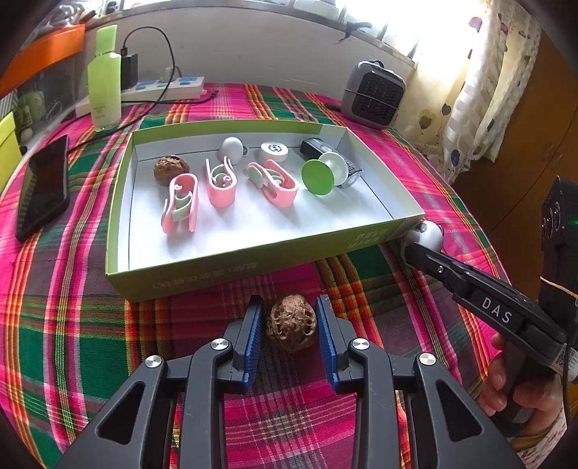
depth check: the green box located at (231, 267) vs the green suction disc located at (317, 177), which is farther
The green suction disc.
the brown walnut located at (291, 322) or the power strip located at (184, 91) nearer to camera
The brown walnut.
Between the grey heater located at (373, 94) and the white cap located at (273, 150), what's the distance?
29.5cm.
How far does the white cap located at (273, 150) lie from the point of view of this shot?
19.2cm.
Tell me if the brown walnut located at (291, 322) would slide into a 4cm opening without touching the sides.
Yep.
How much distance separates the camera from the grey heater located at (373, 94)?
32.6cm.
